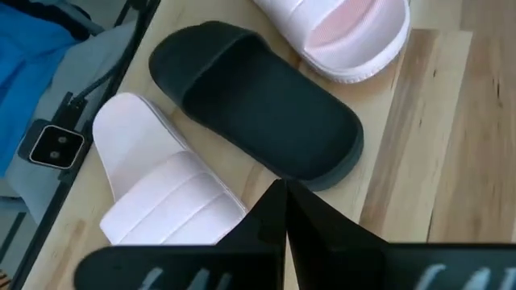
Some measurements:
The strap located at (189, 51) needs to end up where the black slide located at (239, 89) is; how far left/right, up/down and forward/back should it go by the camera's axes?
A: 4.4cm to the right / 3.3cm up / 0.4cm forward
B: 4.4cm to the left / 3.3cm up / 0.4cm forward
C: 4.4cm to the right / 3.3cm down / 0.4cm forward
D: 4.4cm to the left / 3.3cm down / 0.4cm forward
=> C
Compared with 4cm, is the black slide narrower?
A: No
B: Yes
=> A
